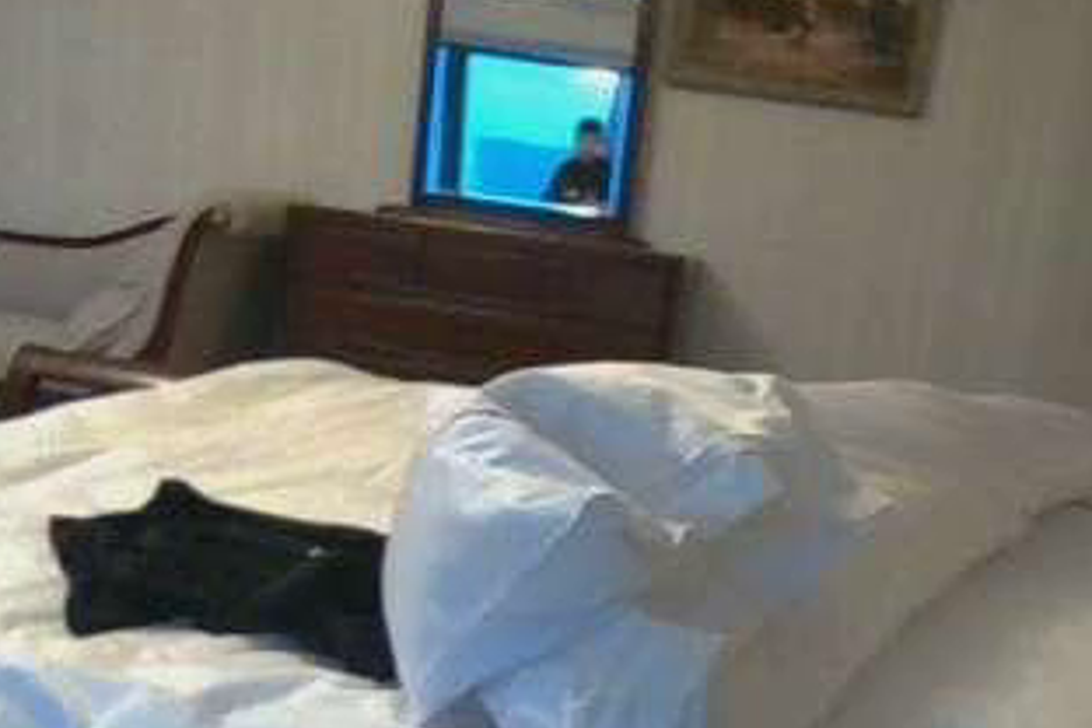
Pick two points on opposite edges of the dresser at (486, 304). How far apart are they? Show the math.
Actual size ≈ 112.2 cm
Edge pixels: (283, 282), (676, 326)
Size in pixels = √((676 − 283)² + (326 − 282)²) = 395 px
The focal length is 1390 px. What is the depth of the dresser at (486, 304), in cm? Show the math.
Distance from the camera = focal length × actual size ÷ size in pixels = 1390 × 112.2 ÷ 395 = 394.8 cm
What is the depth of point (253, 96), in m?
4.28
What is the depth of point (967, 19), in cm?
411.0
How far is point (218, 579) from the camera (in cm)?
115.1
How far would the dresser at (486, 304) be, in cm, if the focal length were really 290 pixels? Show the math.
Distance from the camera = focal length × actual size ÷ size in pixels = 290 × 112.2 ÷ 395 = 82.4 cm
